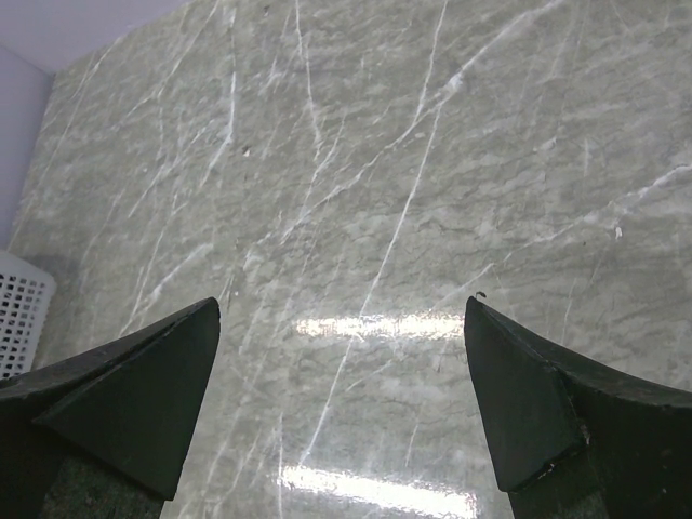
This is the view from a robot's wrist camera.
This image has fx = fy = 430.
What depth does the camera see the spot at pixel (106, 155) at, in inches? Maybe 24.0 inches.
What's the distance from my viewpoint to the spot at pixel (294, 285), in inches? I'd say 15.4 inches.
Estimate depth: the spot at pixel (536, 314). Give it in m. Close to 0.289 metres.
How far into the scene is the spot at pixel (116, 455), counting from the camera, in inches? That's 3.4 inches.
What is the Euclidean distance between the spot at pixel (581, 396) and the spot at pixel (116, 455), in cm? Just about 9.1 centimetres.
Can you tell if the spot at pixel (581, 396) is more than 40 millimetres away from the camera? Yes.
